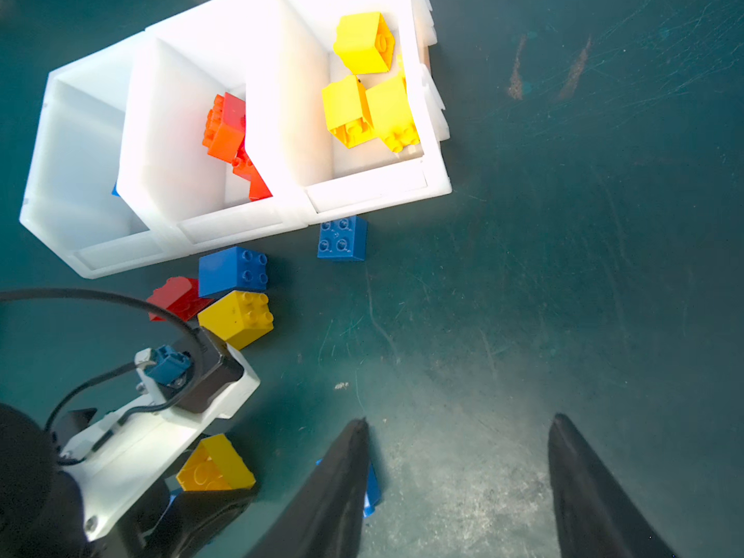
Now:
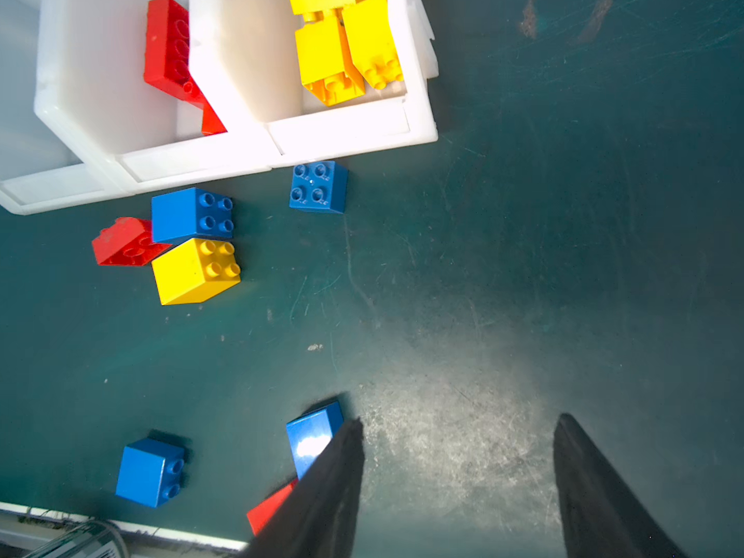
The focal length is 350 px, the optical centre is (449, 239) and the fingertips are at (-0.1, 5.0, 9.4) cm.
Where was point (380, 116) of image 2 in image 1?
[400, 175]
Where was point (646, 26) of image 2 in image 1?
[615, 82]
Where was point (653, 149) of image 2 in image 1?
[633, 183]
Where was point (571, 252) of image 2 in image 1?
[570, 279]
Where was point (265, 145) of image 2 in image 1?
[304, 205]
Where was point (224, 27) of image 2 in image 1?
[274, 112]
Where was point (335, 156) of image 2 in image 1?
[362, 211]
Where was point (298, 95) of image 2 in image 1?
[330, 163]
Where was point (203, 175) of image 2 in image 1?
[248, 234]
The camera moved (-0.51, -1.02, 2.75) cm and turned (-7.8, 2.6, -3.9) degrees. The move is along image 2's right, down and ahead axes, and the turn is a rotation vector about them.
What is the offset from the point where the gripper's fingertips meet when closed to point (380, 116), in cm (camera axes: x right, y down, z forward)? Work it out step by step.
Same point in image 1: (400, 175)
Lens distortion: small
With the camera's turn undone = (400, 175) rotated by (7.8, -2.6, 3.9) degrees = (388, 120)
Shift in x = 388 − 380 = 8 px, too small to triangulate
Estimated depth ≈ 21.1 cm
Right of the camera ≈ -4.2 cm
Down from the camera ≈ -6.9 cm
From the fingertips = (right, down, depth) − fingertips = (-4.2, -6.9, 21.1) − (-0.1, 5.0, 9.4) = (-4.1, -11.9, 11.7) cm
Would the fingertips close on that exact spot? no
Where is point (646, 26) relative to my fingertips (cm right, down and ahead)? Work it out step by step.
Same point in image 1: (615, 82)
Lens distortion: small, but non-square pixels can throw off triangulation
Estimated depth ≈ 22.6 cm
Right of the camera ≈ 12.7 cm
Down from the camera ≈ -12.9 cm
From the fingertips = (right, down, depth) − fingertips = (12.7, -12.9, 22.6) − (-0.1, 5.0, 9.4) = (12.8, -17.9, 13.2) cm
Would the fingertips close on that exact spot? no
